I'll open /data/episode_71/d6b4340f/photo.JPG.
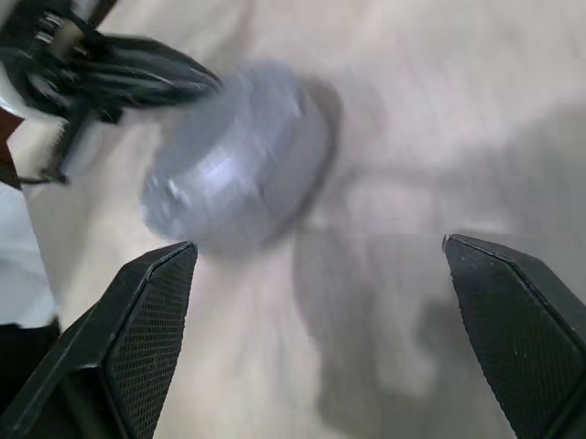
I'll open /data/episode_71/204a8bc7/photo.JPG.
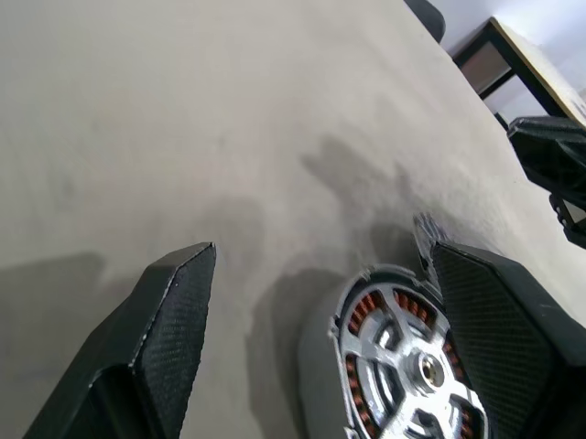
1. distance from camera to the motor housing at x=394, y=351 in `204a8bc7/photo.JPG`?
approx. 5.7 inches
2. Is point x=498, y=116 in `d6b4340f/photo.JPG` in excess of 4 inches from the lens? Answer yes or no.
yes
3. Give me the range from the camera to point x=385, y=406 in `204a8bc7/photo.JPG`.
approx. 5.1 inches
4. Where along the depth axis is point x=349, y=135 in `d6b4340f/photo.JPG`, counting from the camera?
approx. 6.1 inches
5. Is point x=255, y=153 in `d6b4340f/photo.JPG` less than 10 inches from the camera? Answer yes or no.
yes
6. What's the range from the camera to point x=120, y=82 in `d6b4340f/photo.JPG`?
approx. 6.2 inches
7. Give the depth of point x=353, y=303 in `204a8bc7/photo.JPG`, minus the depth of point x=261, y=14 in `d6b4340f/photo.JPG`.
-4.1 inches
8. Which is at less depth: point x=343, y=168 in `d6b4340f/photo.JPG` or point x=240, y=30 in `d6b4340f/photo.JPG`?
point x=343, y=168 in `d6b4340f/photo.JPG`
